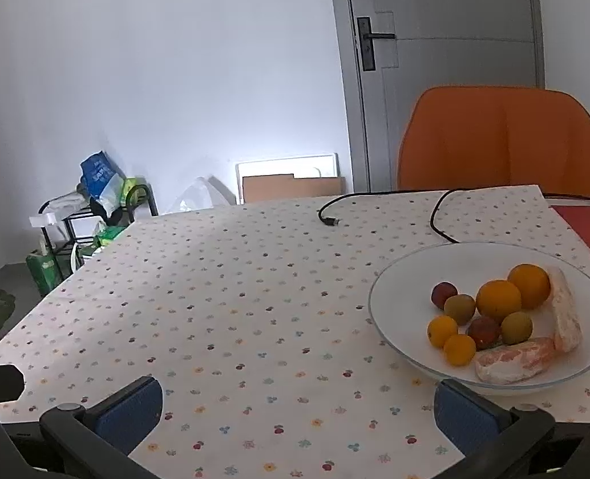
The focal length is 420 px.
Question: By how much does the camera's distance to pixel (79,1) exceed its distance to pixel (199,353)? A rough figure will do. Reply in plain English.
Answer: The additional distance from the camera to pixel (79,1), beyond pixel (199,353), is 54 in.

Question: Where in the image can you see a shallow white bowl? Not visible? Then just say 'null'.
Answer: (398,325)

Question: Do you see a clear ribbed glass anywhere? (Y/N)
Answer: N.

